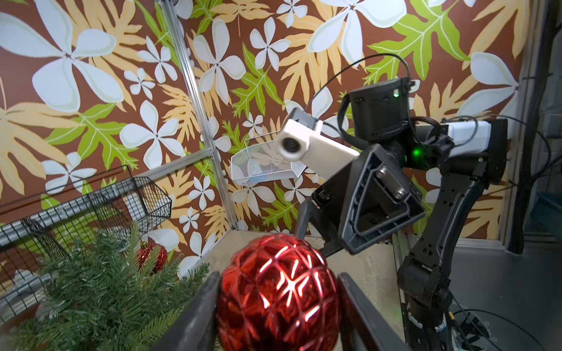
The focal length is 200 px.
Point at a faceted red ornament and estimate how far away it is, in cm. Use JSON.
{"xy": [278, 304], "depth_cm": 6.7}
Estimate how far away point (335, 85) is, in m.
0.622
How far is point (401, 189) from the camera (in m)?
0.160
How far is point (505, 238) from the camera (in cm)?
56.1
